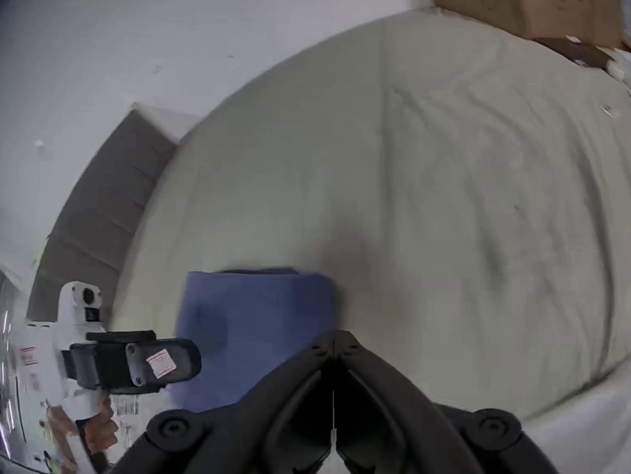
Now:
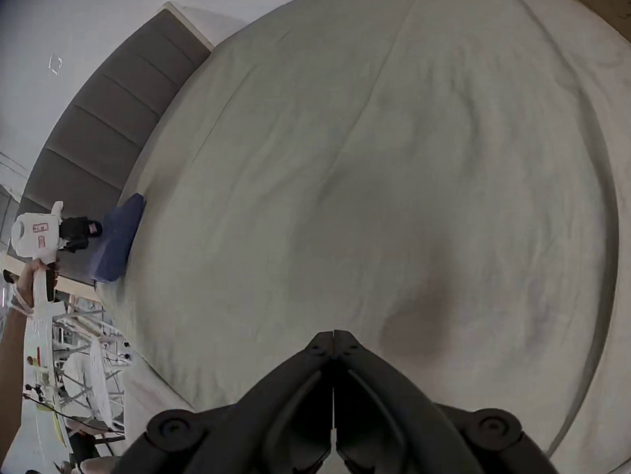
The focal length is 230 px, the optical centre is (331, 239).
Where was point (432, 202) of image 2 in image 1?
[281, 244]
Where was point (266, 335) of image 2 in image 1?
hidden
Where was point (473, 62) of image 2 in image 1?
[321, 141]
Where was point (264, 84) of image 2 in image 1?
[211, 184]
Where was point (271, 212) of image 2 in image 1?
[215, 267]
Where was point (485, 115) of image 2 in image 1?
[315, 182]
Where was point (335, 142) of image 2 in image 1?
[243, 222]
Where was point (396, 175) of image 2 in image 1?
[267, 234]
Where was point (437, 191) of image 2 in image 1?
[283, 238]
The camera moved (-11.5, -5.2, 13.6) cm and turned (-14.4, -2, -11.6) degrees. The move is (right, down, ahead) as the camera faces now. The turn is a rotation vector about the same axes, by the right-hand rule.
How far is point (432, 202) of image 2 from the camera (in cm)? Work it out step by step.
Same point in image 1: (281, 244)
Lens distortion: too large to triangulate
Depth by eye ≈ 14.6 cm
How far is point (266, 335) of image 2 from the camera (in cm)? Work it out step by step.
Same point in image 1: hidden, so can't triangulate
Depth by eye ≈ 16.3 cm
